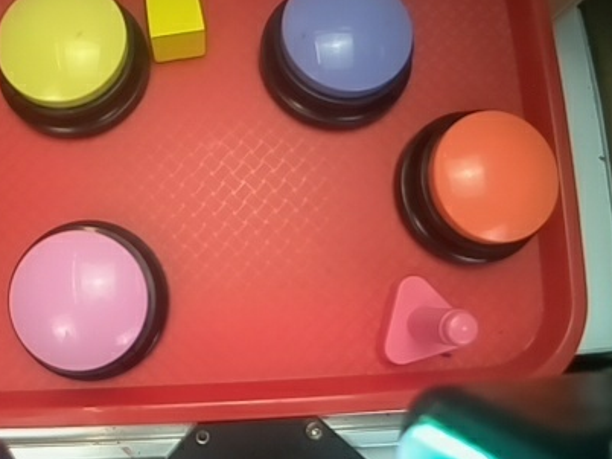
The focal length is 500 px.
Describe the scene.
A red tray with a textured surface holds several round, dome-topped buttons on black bases, in different colours. A yellow block and a pink triangular piece with a peg also lie on it. Parts of a dark gripper show at the bottom edge.

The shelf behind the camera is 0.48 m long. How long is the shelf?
The shelf is 0.48 m long.

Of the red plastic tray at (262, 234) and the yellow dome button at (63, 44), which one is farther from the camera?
the red plastic tray

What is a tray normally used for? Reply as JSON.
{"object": "tray", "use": "holding and carrying items"}

